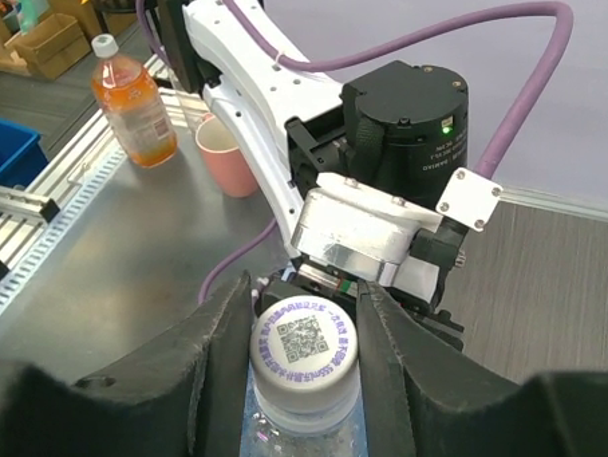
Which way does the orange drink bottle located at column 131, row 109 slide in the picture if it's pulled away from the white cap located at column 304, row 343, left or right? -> Left
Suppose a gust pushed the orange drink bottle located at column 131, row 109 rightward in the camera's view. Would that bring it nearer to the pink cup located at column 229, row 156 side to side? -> Yes
